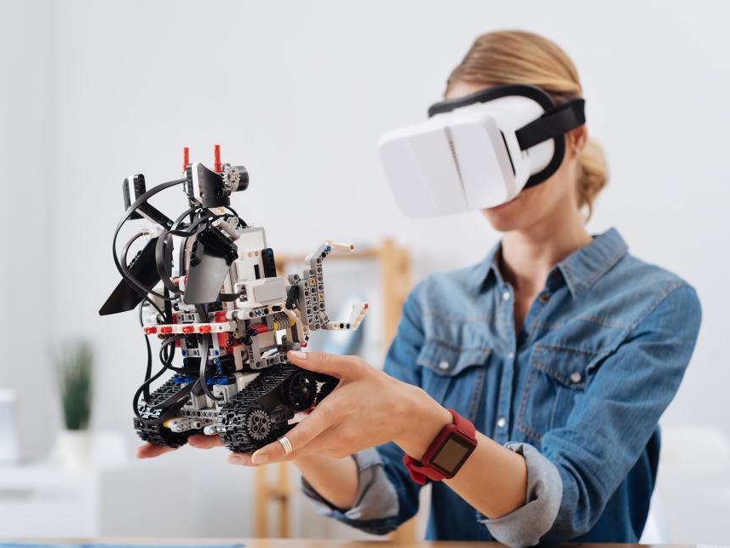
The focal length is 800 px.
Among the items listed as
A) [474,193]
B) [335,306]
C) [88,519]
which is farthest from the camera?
[335,306]

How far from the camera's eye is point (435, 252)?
297 centimetres

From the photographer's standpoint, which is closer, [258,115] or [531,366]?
[531,366]

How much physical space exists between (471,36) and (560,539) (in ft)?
7.37

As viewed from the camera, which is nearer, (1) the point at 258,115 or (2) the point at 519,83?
(2) the point at 519,83

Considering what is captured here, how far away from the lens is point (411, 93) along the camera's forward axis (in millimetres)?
3003

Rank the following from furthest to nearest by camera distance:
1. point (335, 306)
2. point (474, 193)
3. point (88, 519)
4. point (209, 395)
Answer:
point (335, 306), point (88, 519), point (474, 193), point (209, 395)

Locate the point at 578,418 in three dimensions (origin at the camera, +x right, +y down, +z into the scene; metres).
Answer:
(0.29, 0.20, 1.09)

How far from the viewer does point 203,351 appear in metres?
0.88

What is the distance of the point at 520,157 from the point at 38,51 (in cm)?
279

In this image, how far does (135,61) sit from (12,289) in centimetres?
105

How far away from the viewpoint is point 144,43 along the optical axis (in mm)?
3259

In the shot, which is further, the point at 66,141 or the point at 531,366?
the point at 66,141

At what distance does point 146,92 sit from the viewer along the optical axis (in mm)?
3265

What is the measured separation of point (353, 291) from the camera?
3015mm

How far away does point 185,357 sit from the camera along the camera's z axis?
93 centimetres

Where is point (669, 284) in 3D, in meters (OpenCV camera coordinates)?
(0.45, 0.02, 1.19)

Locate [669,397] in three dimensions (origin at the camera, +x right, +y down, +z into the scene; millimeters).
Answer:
(427, 173, 1123)

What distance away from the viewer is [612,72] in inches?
108

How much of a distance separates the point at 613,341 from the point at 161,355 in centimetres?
64

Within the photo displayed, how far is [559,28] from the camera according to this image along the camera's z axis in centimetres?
280

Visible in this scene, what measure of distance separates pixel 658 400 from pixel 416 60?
2132 millimetres

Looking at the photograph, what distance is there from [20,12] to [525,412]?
2895mm
